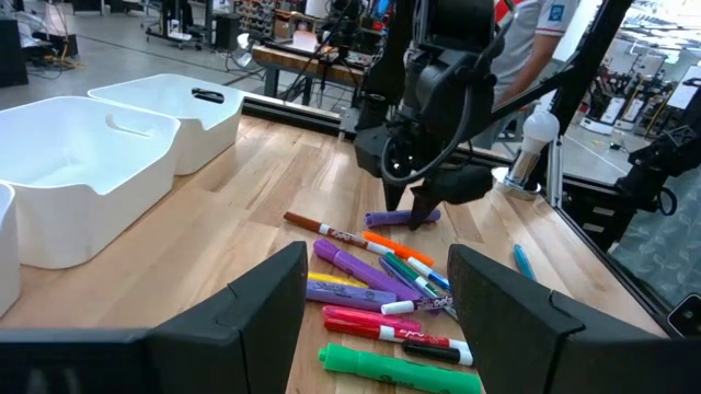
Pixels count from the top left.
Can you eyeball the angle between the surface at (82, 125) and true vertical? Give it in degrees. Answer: 3°.
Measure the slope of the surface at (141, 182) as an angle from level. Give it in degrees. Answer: 86°.
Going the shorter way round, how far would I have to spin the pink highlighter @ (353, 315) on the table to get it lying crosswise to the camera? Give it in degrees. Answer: 0°.
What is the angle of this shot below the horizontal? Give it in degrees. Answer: 27°.
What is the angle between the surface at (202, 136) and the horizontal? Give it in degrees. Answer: 86°.
